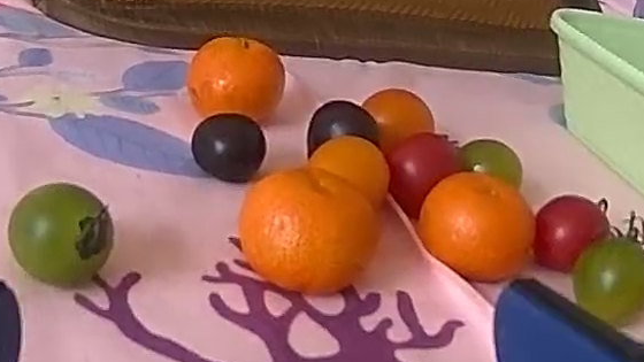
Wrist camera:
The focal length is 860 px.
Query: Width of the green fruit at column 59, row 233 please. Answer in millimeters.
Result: 28 millimeters
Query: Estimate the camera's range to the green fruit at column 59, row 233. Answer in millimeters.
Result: 218 millimeters
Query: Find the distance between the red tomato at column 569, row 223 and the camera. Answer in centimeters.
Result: 27.4 centimeters
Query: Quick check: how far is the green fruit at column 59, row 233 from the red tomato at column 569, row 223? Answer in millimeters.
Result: 166 millimeters
